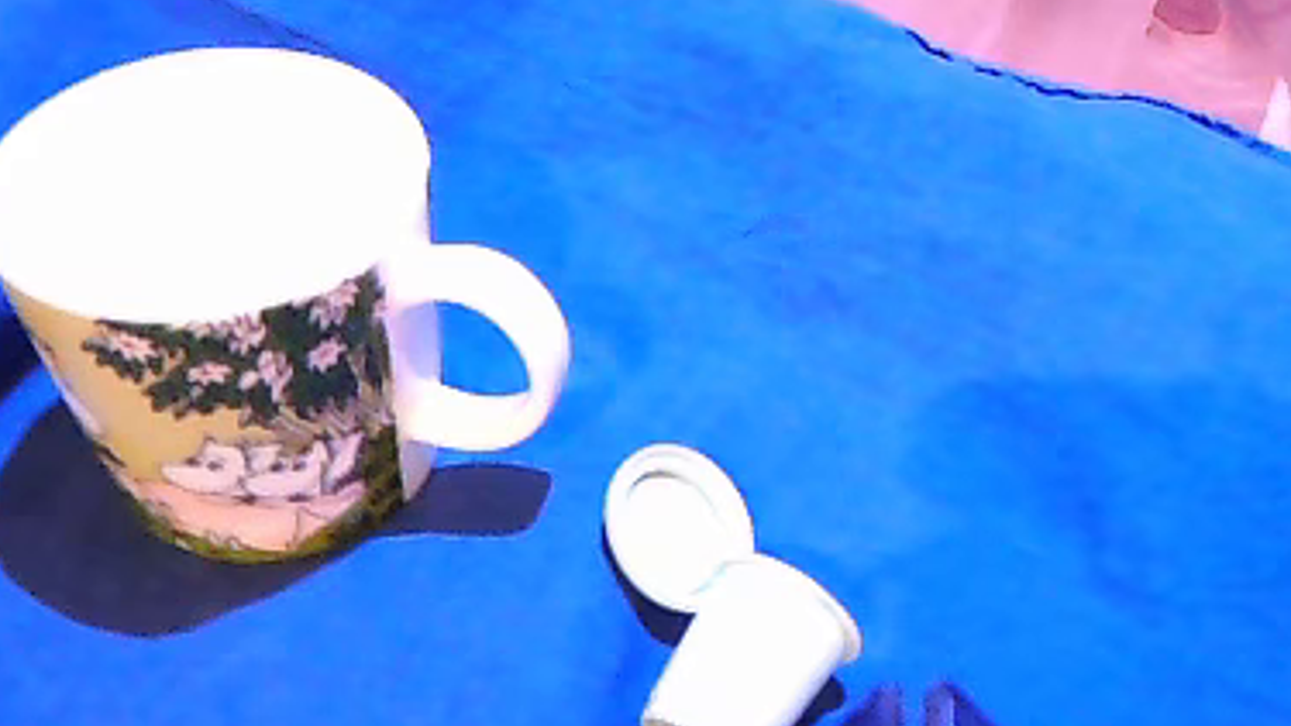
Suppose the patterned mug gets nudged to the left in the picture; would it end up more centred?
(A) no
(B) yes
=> A
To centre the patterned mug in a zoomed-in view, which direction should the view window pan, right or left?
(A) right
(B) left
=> B
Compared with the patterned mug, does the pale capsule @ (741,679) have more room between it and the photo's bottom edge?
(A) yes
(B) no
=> B
